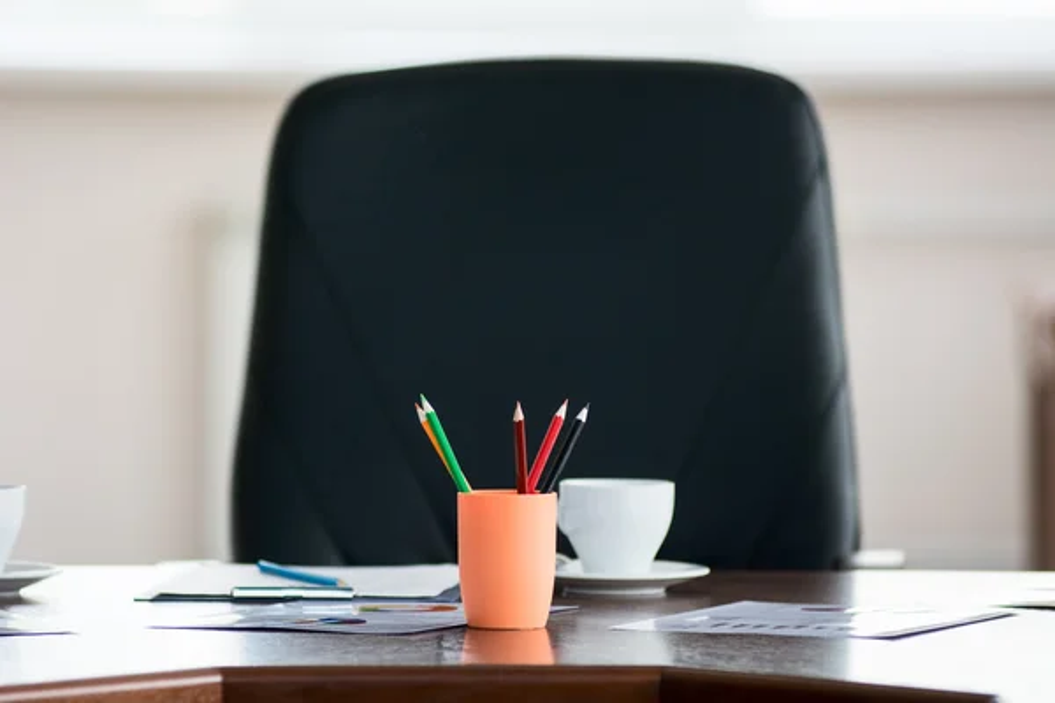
Before the grasp: does the white coffee cup at <616, 522> fit within a 0.05 metres grip aperture? Answer in JSON. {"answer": false}
Let me check the distance from the green pencil at <445, 449> to the white coffee cup at <616, 522>. (in m) Answer in JSON. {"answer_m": 0.28}
width of the orange ceramic cup at <507, 558> (m)? Answer in JSON. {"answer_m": 0.07}
What's the spatial distance between the paper document at <334, 619> and the orange ceramic cup at <507, 558> (m)? Answer in JSON. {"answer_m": 0.13}
Give the depth of the green pencil at <445, 449> relative to the camera. (in m) Answer in JSON. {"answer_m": 1.84}
Determine the length of the paper document at <334, 619>. (in m) Answer in JSON. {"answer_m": 0.31}
